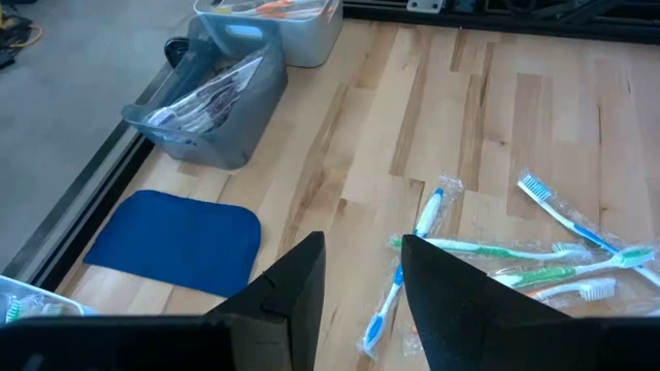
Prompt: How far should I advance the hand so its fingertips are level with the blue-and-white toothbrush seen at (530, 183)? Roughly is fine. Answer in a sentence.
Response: Measured along the approach axis, the fingertips are short of the blue-and-white toothbrush seen at (530, 183) by 24 cm.

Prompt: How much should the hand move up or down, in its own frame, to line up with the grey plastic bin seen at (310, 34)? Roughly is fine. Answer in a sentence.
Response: In the gripper's own frame, the vertical correction needed to align with the grey plastic bin seen at (310, 34) is 10 cm up.

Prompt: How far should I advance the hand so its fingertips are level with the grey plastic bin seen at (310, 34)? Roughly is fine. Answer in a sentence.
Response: Measured along the approach axis, the fingertips are short of the grey plastic bin seen at (310, 34) by 39 cm.

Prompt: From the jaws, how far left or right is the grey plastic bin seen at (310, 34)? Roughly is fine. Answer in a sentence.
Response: The side-to-side move that centers the gripper on the grey plastic bin seen at (310, 34) is 4 cm left.

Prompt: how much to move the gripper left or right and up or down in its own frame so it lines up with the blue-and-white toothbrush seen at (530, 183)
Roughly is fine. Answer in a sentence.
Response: The alignment correction needed for the blue-and-white toothbrush seen at (530, 183) in the gripper's frame is 20 cm right and 6 cm down.

